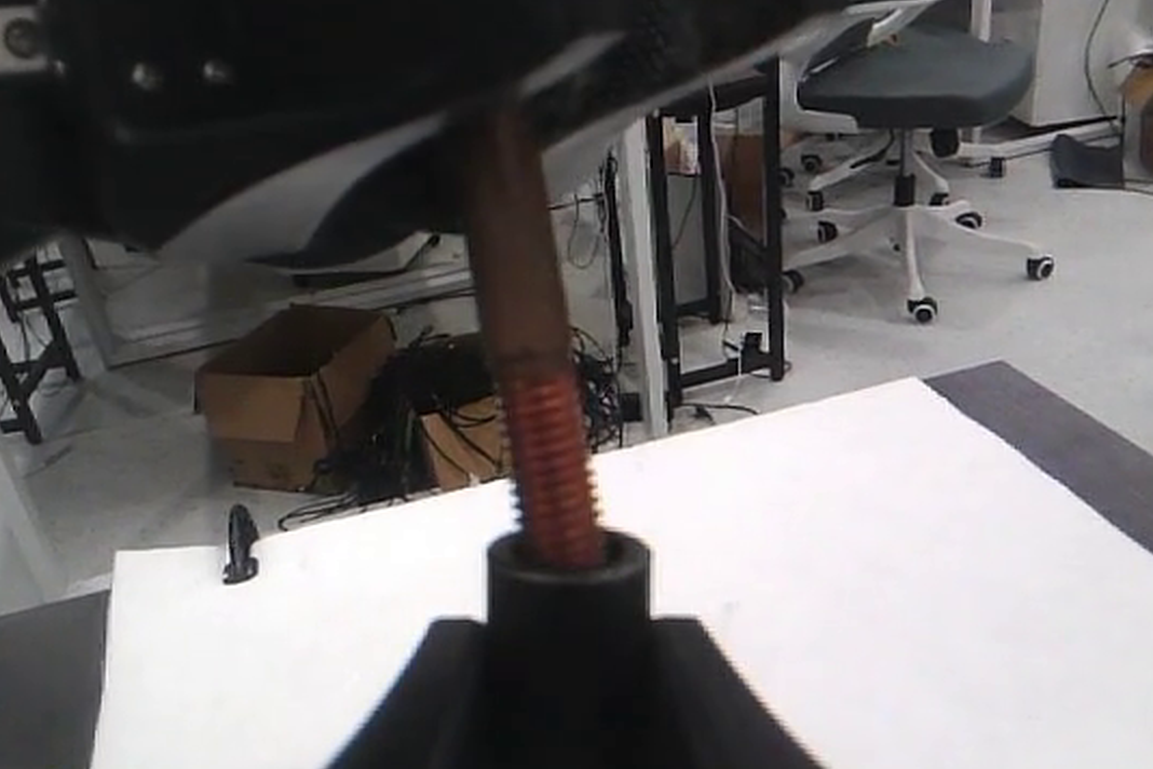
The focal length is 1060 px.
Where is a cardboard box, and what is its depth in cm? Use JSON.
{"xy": [283, 394], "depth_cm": 203.0}
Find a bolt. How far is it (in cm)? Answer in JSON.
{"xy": [24, 33], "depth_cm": 12.6}
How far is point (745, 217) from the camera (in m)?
2.564
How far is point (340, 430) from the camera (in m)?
2.084
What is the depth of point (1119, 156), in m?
3.079
